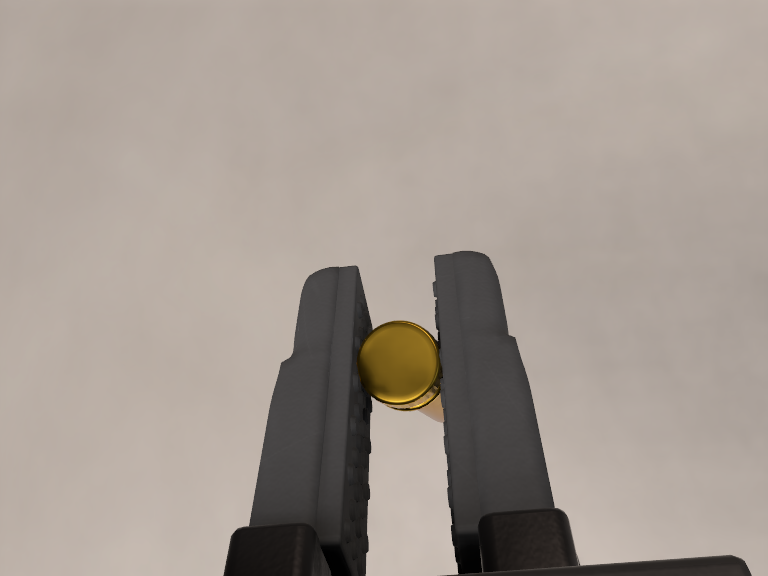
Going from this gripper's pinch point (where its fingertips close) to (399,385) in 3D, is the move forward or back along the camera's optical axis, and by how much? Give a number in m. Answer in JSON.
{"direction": "back", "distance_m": 0.023}

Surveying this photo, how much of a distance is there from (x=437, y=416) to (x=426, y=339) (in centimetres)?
3.9

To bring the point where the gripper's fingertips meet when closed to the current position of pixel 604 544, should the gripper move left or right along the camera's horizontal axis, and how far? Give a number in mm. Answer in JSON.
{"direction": "right", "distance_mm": 126}

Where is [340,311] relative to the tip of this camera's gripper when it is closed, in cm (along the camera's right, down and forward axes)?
(-1.1, 0.3, -1.4)

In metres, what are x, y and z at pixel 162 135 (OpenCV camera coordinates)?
(-0.180, -0.124, 0.559)

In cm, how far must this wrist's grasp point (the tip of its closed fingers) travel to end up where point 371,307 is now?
34.7

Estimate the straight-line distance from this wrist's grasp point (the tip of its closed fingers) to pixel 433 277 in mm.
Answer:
344

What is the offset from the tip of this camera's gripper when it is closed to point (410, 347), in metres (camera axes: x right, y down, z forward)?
(0.001, 0.009, -0.021)

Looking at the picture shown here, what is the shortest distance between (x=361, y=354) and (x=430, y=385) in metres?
0.012

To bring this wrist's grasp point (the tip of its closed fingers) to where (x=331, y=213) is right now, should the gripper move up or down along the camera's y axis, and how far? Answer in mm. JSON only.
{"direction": "up", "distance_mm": 55}

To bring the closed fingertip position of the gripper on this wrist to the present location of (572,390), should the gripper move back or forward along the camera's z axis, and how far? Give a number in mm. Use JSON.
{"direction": "forward", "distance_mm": 301}

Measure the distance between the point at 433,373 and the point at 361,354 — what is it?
0.040ft

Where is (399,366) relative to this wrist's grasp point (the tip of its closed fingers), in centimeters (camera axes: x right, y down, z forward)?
(-0.1, 1.1, -2.2)

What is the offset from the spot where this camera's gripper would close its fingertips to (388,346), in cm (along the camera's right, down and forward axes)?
(-0.3, 0.8, -2.0)

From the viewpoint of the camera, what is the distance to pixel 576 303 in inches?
17.58

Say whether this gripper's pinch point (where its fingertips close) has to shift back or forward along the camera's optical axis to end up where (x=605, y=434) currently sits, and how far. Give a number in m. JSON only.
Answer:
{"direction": "forward", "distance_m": 0.290}

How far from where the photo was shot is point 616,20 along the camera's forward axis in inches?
19.59

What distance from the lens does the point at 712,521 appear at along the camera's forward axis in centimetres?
39.4

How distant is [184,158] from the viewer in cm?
54.8

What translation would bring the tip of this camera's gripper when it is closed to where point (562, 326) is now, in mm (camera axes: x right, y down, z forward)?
(112, 24, 314)
